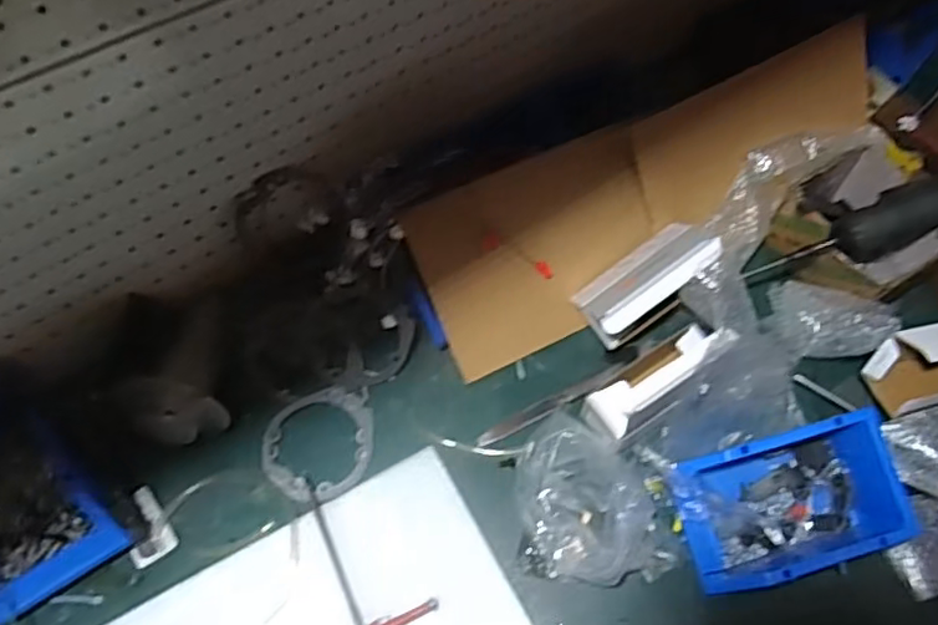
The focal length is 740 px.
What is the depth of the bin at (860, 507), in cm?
65.2
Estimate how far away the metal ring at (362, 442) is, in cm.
69.6
